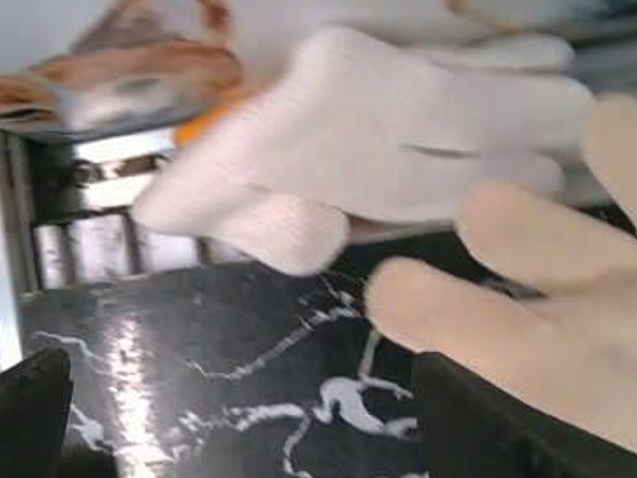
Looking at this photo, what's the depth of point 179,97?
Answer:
0.278 meters.
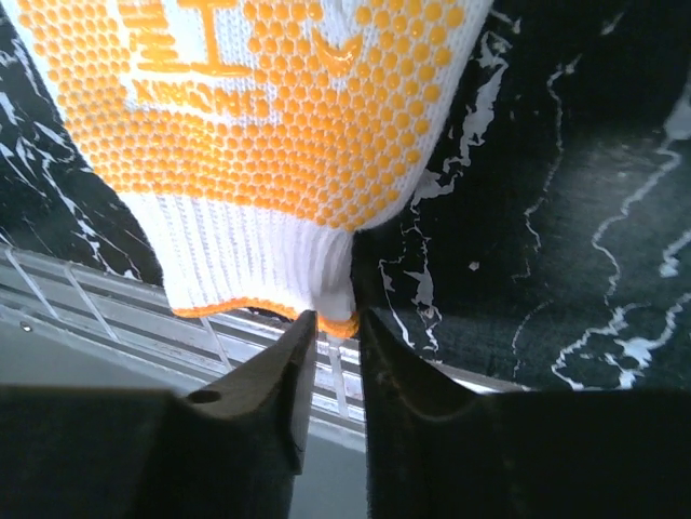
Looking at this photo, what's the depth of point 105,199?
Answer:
0.175 meters.
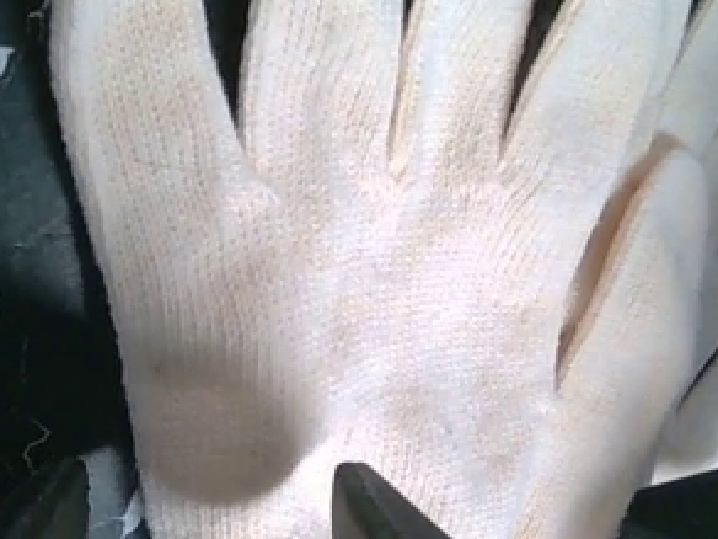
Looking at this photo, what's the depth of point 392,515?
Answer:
0.116 meters.
